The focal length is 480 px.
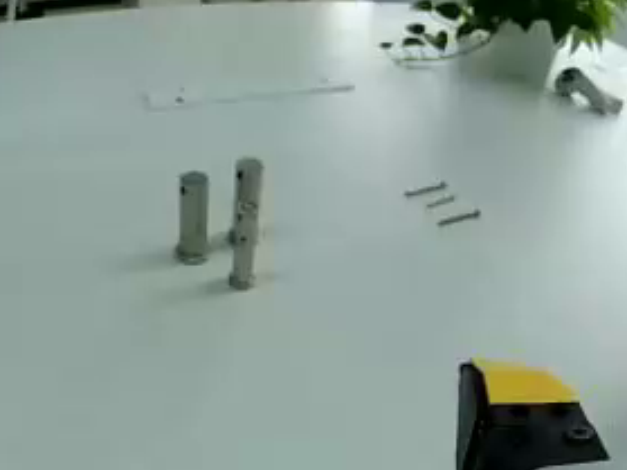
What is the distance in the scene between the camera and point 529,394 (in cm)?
9.8

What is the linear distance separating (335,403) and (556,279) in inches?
9.06

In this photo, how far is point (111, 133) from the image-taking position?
460 mm

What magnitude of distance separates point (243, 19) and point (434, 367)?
2.908 ft

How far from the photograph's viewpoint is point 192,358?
265 mm

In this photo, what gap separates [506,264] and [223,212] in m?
0.242

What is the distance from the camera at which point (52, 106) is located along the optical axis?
49.5 centimetres

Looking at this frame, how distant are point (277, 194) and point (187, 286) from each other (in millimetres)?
137

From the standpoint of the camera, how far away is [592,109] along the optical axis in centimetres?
78.2

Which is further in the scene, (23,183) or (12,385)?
(23,183)

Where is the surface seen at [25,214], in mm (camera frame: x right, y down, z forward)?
(-231, -11, 334)

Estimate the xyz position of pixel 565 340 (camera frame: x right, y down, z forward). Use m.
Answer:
(0.191, 0.083, 0.314)

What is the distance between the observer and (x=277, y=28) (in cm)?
91.1

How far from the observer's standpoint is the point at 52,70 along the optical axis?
0.593 metres

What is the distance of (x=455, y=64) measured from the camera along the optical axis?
85.5cm

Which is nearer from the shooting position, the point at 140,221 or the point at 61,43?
the point at 140,221

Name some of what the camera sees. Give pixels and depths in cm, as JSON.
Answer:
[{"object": "metal pins", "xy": [246, 226], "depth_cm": 32.8}]

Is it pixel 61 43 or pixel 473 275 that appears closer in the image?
pixel 473 275
